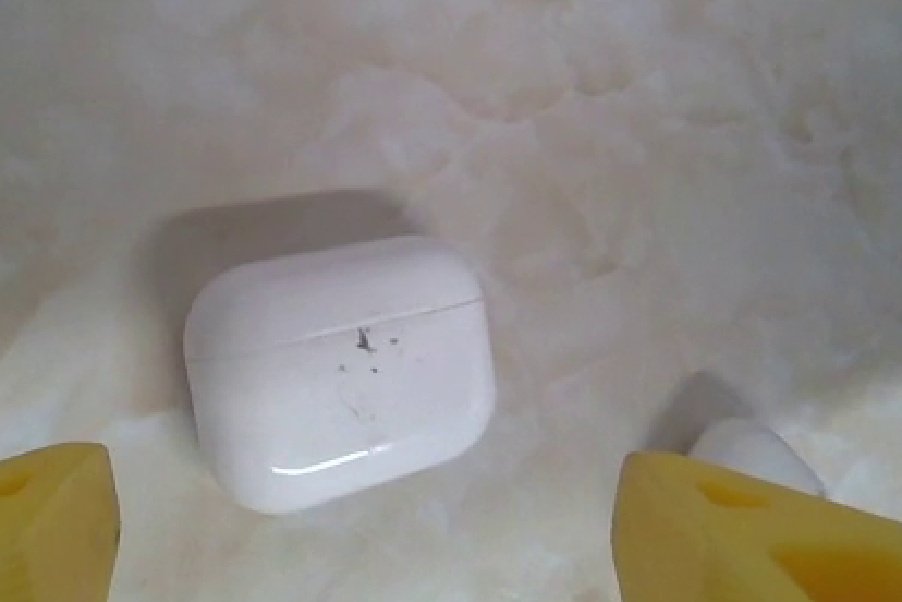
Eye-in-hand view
[request] camera to the white charging case located at column 338, row 363 distance pls
[reply] approximately 15.1 cm
[request] Measure the width of the white charging case located at column 338, row 363 from the image.
[reply] approximately 5.7 cm
